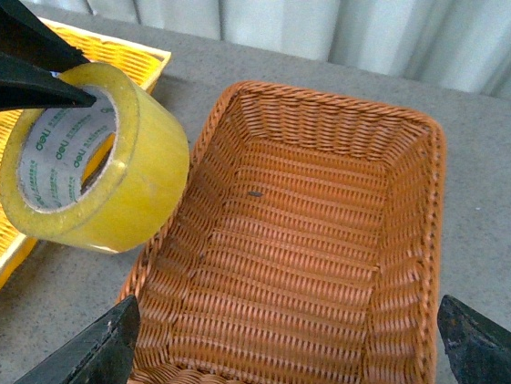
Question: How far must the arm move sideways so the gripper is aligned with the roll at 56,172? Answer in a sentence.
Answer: Centering the tool tip on the roll at 56,172 calls for a sideways translation of 0.140 m left.

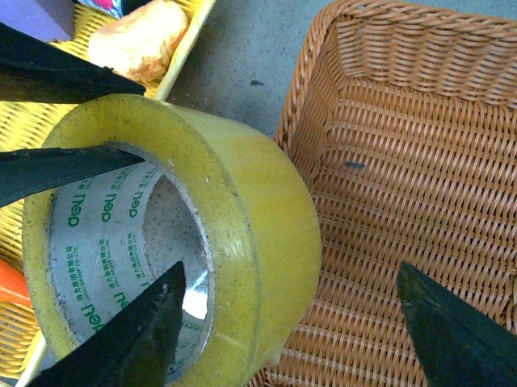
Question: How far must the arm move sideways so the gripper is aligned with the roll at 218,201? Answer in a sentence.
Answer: Centering the tool tip on the roll at 218,201 calls for a sideways translation of 0.019 m left.

